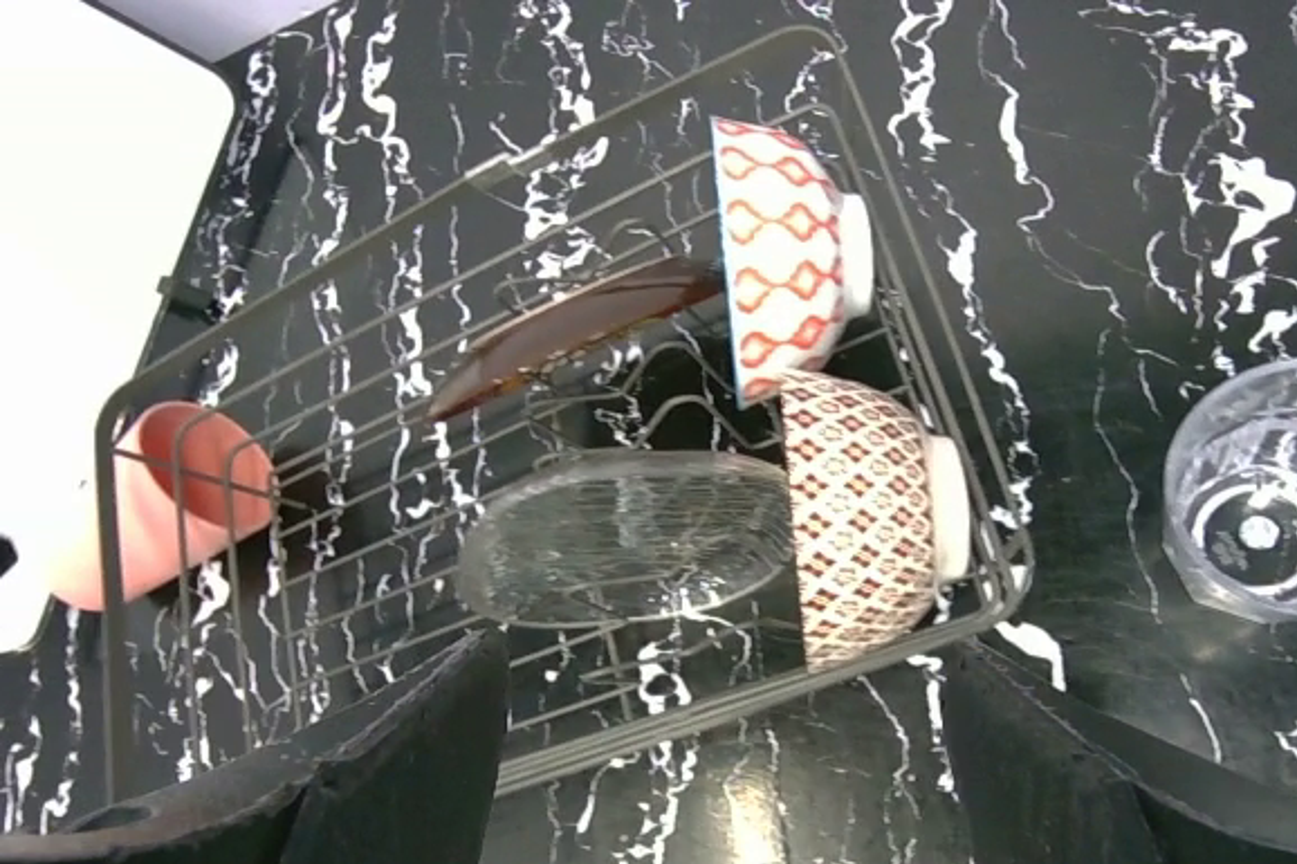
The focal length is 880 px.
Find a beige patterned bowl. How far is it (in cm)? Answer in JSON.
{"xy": [880, 506], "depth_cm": 28.3}
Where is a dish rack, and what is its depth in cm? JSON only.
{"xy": [337, 600], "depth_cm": 51.2}
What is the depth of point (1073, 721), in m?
0.103
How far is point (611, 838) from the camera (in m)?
0.424
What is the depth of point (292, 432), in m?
0.552
